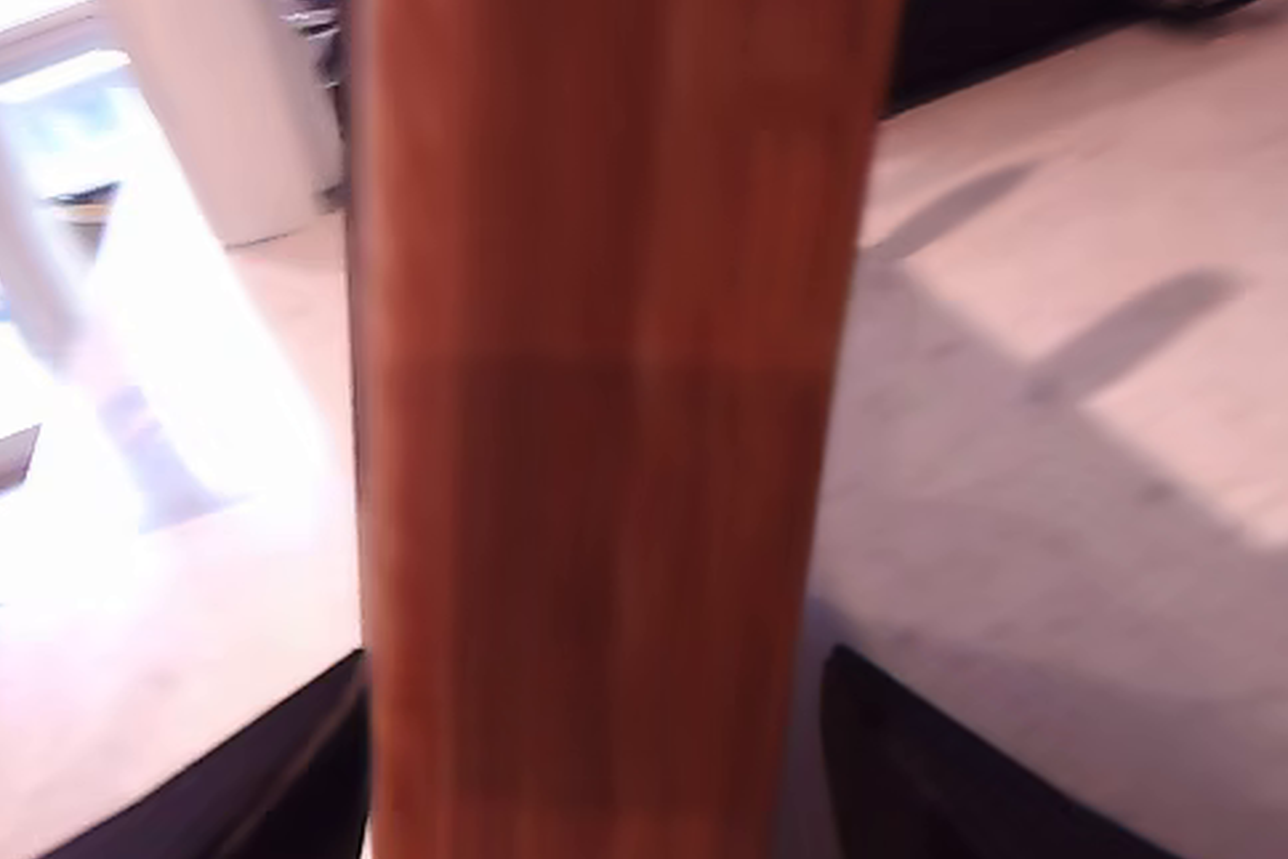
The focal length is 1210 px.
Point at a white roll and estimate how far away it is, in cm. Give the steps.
Pixel: (222, 57)
Edges: (144, 92), (286, 23)
Size in the image = sqrt((286 - 144)**2 + (92 - 23)**2) = 158 px
Real size ~ 9.9 cm
Distance from the camera = focal length * real size / size in the image = 1210 * 9.9 / 158 = 75.8 cm
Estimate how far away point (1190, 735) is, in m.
0.258
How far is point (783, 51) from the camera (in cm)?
7.7
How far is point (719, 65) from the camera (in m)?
0.077
